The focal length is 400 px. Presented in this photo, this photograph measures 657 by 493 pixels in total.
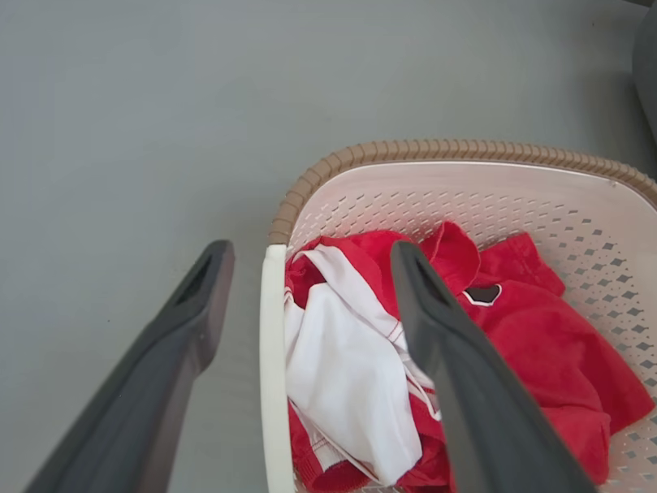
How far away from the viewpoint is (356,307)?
0.840 feet

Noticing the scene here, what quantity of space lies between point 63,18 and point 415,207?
13.08 inches

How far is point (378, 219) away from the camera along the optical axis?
0.947 ft

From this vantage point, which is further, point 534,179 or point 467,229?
point 467,229

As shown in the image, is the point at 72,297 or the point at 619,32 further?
the point at 619,32

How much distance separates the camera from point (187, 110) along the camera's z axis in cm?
32.7

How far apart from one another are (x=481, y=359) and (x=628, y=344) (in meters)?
0.281

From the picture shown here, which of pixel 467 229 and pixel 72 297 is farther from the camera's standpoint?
pixel 467 229

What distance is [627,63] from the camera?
55.4 cm

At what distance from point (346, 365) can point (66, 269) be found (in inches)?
8.18

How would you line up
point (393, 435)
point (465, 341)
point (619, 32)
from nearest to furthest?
point (465, 341) < point (393, 435) < point (619, 32)

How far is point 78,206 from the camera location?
0.281 metres

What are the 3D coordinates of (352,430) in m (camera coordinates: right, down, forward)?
(0.014, 0.109, 0.240)

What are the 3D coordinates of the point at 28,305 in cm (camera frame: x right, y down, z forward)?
(-20.7, 4.2, 25.7)

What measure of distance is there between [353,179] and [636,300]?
21.2 cm

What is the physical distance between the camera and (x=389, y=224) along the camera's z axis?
11.70 inches

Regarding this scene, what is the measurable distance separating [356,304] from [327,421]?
73 mm

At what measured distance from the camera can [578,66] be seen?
1.713ft

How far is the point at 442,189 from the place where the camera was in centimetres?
26.8

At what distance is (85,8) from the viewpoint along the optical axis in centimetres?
31.6

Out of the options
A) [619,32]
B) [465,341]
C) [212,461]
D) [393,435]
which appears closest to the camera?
[465,341]

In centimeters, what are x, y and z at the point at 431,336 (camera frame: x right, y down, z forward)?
(1.9, 1.7, 7.7)

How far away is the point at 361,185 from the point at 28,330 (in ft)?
0.801
